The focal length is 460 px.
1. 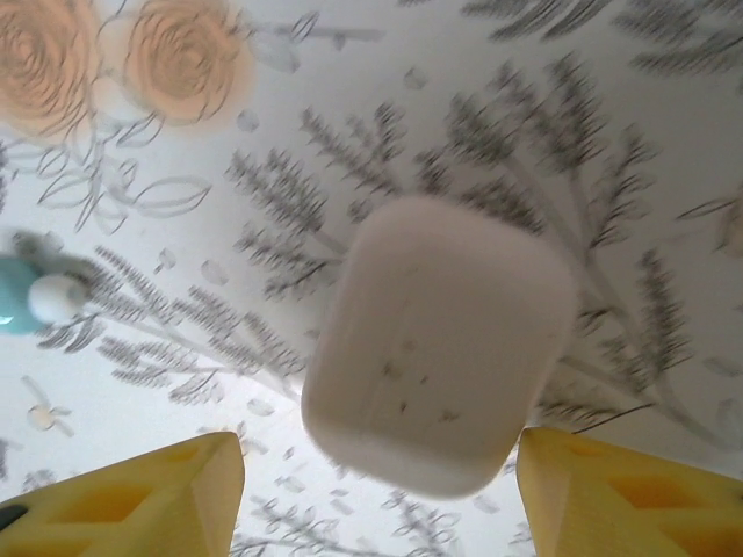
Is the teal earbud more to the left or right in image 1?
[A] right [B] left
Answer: B
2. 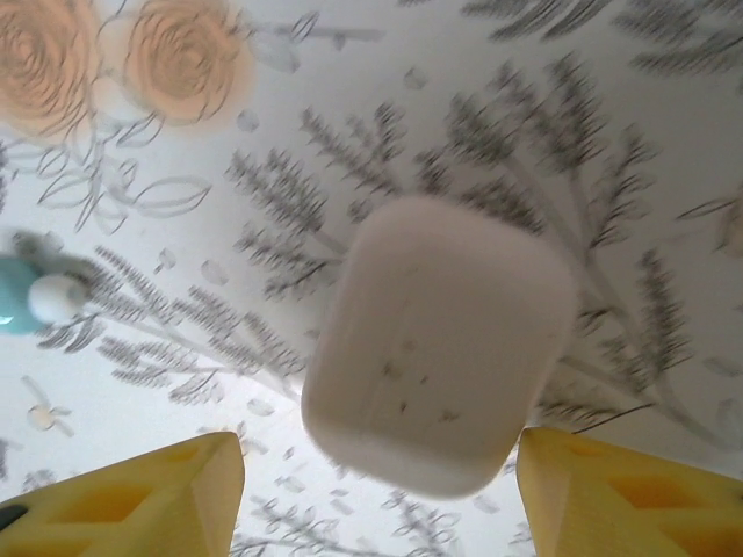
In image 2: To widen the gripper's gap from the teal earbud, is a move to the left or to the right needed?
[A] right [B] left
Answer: A
